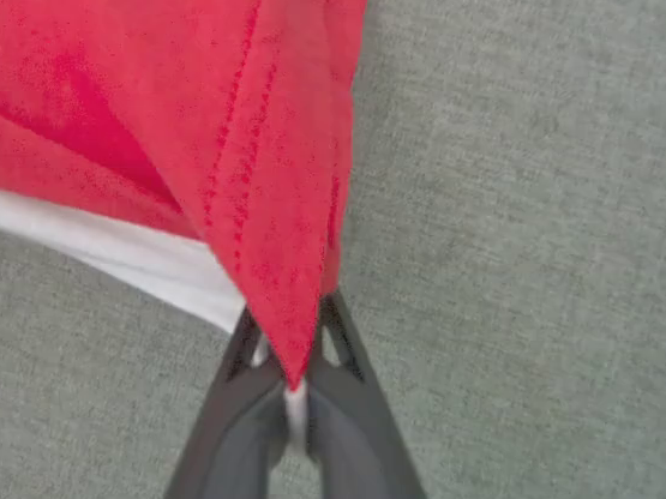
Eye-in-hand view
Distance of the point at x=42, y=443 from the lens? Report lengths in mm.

The point at x=42, y=443 sits about 148 mm away.

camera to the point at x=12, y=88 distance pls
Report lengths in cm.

About 14.4 cm from the camera.

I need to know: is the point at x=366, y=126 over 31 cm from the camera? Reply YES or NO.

NO

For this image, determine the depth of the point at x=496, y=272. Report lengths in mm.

Roughly 144 mm.

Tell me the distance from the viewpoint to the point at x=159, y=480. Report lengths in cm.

It's 14.4 cm away.

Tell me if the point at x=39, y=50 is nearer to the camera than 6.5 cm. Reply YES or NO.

NO

